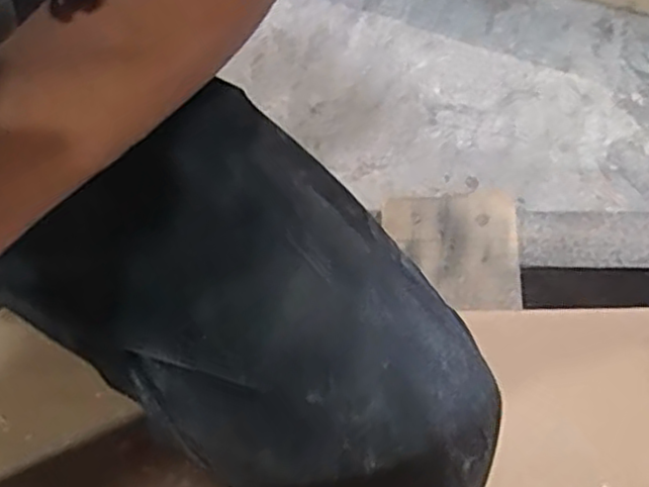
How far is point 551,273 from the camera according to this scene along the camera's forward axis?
0.476 meters

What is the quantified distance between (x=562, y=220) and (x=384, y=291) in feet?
0.742

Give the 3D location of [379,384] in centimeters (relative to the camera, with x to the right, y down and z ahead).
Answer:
(2.3, 5.5, 29.1)

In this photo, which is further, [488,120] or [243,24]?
[488,120]

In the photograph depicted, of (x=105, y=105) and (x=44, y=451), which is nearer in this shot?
(x=105, y=105)

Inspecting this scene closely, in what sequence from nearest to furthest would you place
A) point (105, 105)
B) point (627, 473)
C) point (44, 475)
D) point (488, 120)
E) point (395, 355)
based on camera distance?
point (105, 105), point (395, 355), point (627, 473), point (44, 475), point (488, 120)

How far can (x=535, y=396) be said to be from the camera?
16.26 inches

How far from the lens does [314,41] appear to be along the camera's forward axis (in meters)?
0.754

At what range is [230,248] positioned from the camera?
12.12 inches

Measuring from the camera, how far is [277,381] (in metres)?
0.295

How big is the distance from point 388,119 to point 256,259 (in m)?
0.411

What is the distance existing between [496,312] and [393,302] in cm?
15.6

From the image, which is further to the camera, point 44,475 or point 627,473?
point 44,475

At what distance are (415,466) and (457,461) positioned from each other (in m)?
0.019

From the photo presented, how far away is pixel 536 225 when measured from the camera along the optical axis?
0.488 m

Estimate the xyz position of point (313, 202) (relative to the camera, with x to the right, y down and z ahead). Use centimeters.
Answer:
(-0.4, -1.9, 32.7)

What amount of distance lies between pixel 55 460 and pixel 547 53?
550mm

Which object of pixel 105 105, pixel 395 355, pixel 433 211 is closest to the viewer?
pixel 105 105

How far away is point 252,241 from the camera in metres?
0.309

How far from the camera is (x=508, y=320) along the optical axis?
1.444 ft

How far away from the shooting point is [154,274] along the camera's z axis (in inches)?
12.47

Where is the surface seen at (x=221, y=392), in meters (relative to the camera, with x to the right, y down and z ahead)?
(-0.040, 0.059, 0.302)

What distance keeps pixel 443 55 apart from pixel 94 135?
525 mm
